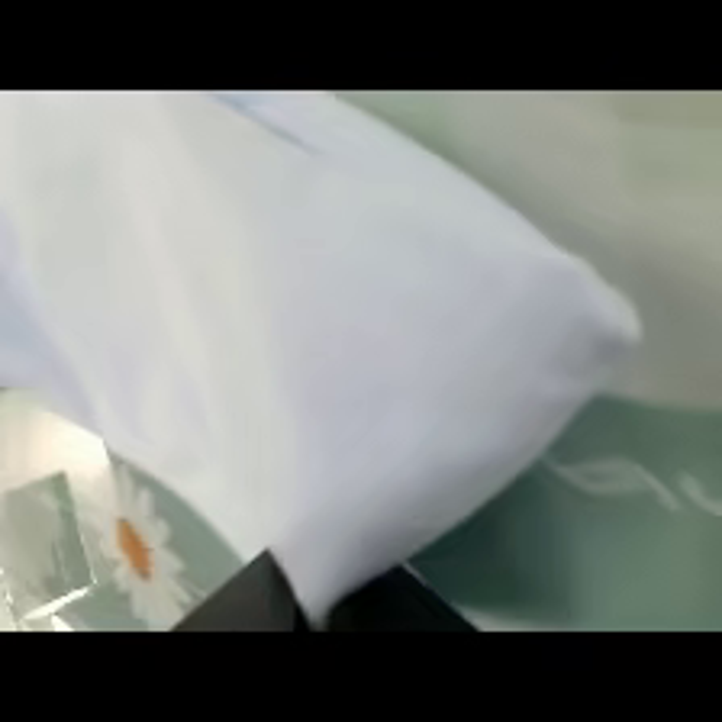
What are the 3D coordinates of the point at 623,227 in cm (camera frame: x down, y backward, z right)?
(-3.2, -13.7, 5.7)

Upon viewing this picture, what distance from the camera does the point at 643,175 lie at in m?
0.136

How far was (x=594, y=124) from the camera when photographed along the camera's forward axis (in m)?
0.139

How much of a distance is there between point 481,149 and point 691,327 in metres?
0.058

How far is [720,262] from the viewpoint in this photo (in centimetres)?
12.9

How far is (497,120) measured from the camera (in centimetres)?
15.4

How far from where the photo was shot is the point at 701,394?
13.2 cm

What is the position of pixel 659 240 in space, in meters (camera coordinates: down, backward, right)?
(-0.029, -0.133, 0.062)

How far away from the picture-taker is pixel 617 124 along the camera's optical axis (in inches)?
5.37

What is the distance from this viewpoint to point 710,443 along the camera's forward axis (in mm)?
131

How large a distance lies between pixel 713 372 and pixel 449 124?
7.6 cm

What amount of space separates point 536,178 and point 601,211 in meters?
0.016

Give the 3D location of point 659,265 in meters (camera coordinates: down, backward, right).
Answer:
(-0.024, -0.133, 0.062)

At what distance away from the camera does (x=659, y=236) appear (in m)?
0.133

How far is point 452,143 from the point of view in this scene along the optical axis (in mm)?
163
